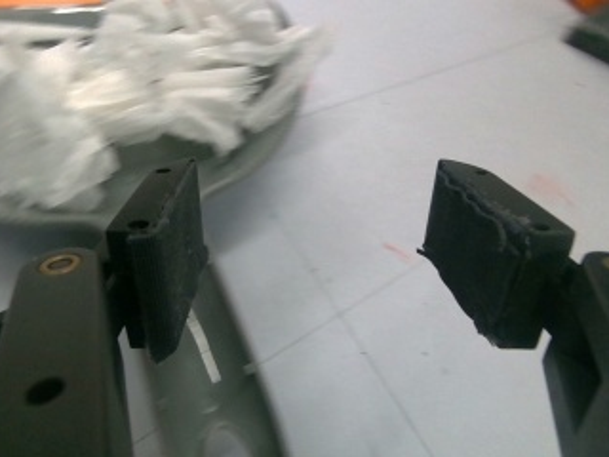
(1) Camera distance of pixel (549, 67)?
[A] 29.1 cm [B] 53.4 cm
Solution: [A]
(2) So how far away from us is pixel (219, 166) in this picture?
[A] 28.0 cm [B] 9.8 cm [C] 16.5 cm [D] 47.5 cm
Solution: [C]
(3) I want the one farther from the camera, pixel (448, 42) or pixel (16, 176).
[A] pixel (16, 176) [B] pixel (448, 42)
Solution: [B]
(4) Tell me how far into the scene pixel (459, 238) sits, measured from the camera.
[A] 9.5 cm [B] 4.8 cm
Solution: [A]
(5) Depth to pixel (596, 429), please.
[A] 5.8 cm [B] 1.6 cm [C] 3.0 cm [D] 0.8 cm
Solution: [A]
(6) how far is it pixel (448, 42) to pixel (16, 176)
[A] 6.2 cm [B] 12.7 cm [C] 25.8 cm [D] 3.1 cm
Solution: [C]
